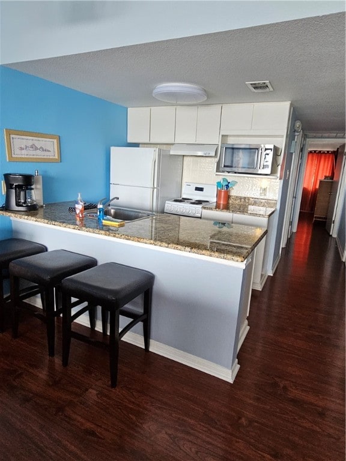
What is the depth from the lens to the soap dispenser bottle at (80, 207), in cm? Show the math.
Opposite edges: (79, 192), (79, 219)
Actual span parallel to the image plane ≈ 22.4 cm
Span in the image = 219 - 192 = 27 px
Focal length ≈ 280 px
Distance = focal length · actual span / span in the image = 280 · 22.4 / 27 = 232.3 cm
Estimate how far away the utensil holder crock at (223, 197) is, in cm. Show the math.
Opposite edges: (222, 189), (222, 204)
Actual span parallel to the image plane ≈ 21.2 cm
Span in the image = 204 - 189 = 15 px
Distance = focal length · actual span / span in the image = 280 · 21.2 / 15 = 395.7 cm
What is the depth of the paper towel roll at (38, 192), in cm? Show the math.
Opposite edges: (38, 175), (39, 206)
Actual span parallel to the image plane ≈ 30.8 cm
Span in the image = √((39 - 38)² + (206 - 175)²) = 31 px
Distance = focal length · actual span / span in the image = 280 · 30.8 / 31 = 278.2 cm
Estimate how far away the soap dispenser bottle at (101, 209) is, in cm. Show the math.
Opposite edges: (100, 200), (101, 222)
Actual span parallel to the image plane ≈ 18.1 cm
Span in the image = √((101 - 100)² + (222 - 200)²) = 22 px
Distance = focal length · actual span / span in the image = 280 · 18.1 / 22 = 230.4 cm
